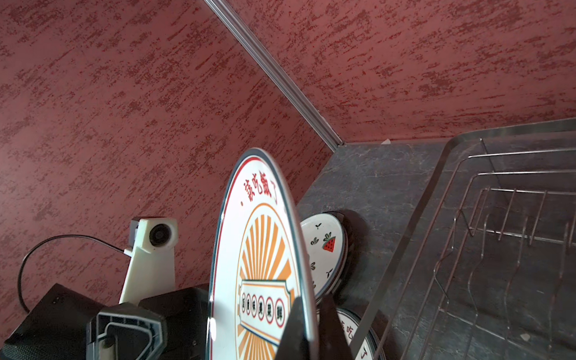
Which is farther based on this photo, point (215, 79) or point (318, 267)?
point (215, 79)

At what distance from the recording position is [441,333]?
313 millimetres

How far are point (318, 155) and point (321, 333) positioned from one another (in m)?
0.82

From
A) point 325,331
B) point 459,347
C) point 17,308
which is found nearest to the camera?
point 325,331

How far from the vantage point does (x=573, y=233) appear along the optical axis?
27.0 cm

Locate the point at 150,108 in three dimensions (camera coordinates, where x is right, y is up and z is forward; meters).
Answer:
(-0.340, 0.169, 0.676)

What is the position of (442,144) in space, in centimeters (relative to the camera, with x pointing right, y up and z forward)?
(31.4, 6.7, 50.1)

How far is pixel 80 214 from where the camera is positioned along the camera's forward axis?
2.108ft

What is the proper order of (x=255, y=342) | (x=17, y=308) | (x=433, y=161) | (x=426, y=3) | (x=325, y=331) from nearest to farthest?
(x=325, y=331) → (x=255, y=342) → (x=426, y=3) → (x=433, y=161) → (x=17, y=308)

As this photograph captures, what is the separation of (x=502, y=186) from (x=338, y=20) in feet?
1.27

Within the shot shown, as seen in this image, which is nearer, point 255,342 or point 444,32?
point 255,342

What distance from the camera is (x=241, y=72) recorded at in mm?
756

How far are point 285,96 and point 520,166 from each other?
0.62 meters

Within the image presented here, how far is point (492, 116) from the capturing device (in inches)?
16.53

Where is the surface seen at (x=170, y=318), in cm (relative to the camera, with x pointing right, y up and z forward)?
(-11.1, -12.3, 26.9)

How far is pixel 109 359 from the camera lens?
222mm

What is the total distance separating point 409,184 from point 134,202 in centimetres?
64.3

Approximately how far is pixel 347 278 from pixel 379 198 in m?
0.17

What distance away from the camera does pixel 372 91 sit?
57.4cm

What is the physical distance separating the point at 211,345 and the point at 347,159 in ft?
1.98

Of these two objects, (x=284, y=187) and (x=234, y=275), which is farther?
(x=234, y=275)

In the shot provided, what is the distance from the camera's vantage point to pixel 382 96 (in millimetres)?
567

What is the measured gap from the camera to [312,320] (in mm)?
80
